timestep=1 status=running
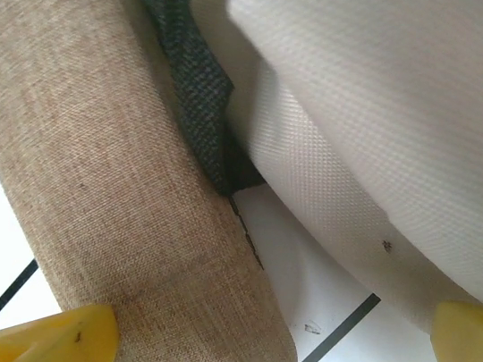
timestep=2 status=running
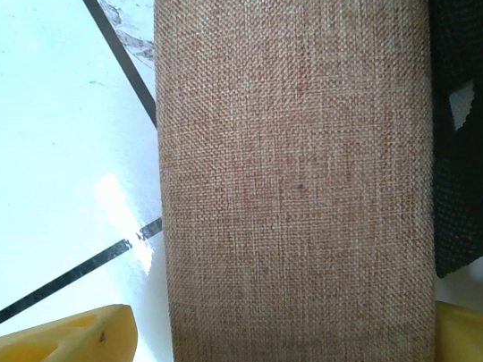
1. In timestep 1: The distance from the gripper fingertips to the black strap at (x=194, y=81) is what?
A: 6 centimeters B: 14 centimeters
A: 6 centimeters
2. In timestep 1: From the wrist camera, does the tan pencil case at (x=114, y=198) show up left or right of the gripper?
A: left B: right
A: left
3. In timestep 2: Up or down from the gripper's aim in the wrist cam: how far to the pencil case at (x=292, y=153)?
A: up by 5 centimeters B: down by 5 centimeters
A: up by 5 centimeters
